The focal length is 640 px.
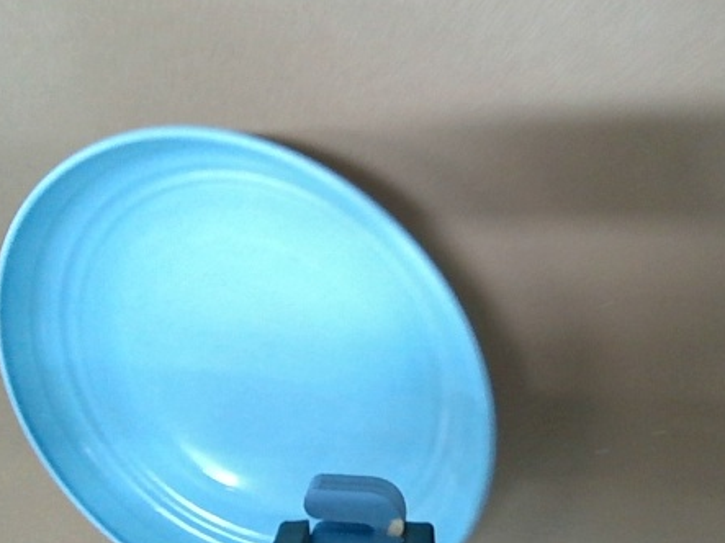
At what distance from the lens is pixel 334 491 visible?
0.15m

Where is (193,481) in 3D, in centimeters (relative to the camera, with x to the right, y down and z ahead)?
(-7.2, 9.0, 26.9)

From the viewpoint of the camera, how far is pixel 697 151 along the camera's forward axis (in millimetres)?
178

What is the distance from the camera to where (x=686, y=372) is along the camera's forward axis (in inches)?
7.76

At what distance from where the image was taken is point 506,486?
231 mm

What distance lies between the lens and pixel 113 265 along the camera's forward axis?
24.5 centimetres

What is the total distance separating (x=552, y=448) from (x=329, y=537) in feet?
0.35

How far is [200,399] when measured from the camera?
0.25m

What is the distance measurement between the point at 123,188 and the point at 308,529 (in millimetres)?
136

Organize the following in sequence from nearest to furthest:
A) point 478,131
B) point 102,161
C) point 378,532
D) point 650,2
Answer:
point 378,532 → point 650,2 → point 478,131 → point 102,161

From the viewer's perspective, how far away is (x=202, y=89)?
22.1 cm

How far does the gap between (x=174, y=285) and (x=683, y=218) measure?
0.17m

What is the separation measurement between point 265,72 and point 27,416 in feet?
0.56

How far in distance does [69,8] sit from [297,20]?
0.277 ft

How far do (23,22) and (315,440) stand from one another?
0.18 m

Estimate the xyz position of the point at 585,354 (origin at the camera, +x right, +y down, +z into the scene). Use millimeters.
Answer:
(74, 27, 206)

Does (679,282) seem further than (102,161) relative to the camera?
No

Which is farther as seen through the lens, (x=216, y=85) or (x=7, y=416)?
(x=7, y=416)

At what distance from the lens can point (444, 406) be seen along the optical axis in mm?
212

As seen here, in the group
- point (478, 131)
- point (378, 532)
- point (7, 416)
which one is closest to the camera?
point (378, 532)

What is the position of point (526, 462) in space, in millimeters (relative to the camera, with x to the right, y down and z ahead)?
(60, 70, 225)

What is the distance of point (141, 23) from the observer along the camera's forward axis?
0.22 m

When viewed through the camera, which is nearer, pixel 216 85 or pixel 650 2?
pixel 650 2
